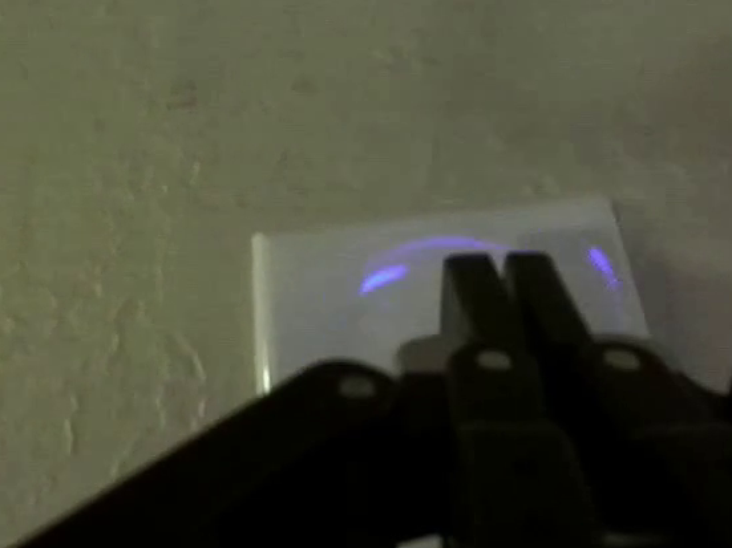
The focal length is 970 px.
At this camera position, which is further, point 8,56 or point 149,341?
point 8,56

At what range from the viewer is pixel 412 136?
0.755ft

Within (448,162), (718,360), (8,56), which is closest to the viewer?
(718,360)

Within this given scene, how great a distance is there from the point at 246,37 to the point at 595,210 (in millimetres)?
99

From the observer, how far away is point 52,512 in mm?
193

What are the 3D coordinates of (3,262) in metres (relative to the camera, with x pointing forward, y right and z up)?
(0.221, -0.083, 0.003)

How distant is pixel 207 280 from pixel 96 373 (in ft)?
0.10

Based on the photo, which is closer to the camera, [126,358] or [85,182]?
[126,358]

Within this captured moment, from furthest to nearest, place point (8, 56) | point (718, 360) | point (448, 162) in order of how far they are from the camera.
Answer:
point (8, 56), point (448, 162), point (718, 360)

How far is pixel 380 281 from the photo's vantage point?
0.697 feet

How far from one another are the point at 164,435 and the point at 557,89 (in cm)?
12.2

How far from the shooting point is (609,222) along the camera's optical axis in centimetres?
21.6

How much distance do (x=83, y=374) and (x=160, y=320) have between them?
0.065 feet

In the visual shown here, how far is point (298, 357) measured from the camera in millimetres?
205

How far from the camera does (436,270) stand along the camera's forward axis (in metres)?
0.21

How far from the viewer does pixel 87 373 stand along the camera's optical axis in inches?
8.12

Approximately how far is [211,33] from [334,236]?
0.07 metres

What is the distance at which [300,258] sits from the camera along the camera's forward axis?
21.6 centimetres

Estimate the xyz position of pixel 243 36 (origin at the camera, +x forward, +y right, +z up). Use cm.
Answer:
(24.8, -3.2, 6.1)

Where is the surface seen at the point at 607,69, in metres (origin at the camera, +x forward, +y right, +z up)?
(0.236, 0.058, 0.049)

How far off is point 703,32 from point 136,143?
14.1 centimetres

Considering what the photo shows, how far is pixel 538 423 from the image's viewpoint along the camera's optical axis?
4.30 inches

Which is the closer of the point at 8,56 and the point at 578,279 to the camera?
the point at 578,279
